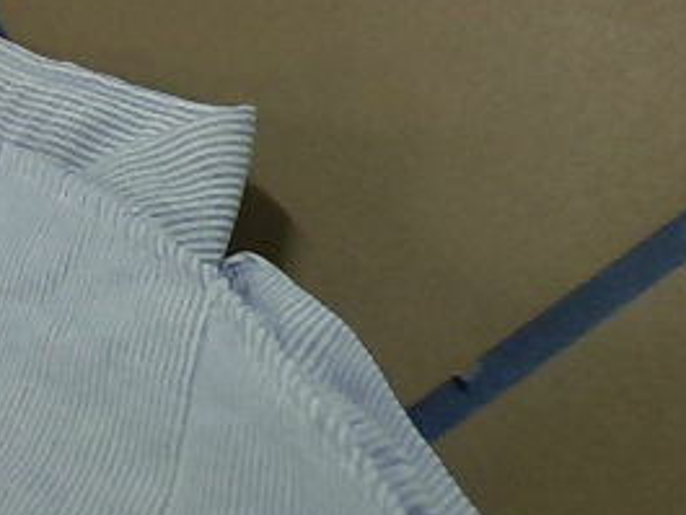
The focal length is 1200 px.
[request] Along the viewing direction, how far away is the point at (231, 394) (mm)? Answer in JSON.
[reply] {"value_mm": 248}
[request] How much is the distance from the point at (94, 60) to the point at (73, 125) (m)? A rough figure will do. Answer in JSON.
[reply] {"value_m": 0.03}
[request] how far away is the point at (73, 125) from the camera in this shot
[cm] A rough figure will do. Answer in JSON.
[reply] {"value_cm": 32}
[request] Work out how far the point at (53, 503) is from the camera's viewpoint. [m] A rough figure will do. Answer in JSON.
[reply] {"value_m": 0.26}
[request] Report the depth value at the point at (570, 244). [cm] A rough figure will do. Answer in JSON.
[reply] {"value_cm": 26}
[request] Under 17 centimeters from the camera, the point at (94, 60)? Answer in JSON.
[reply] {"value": false}
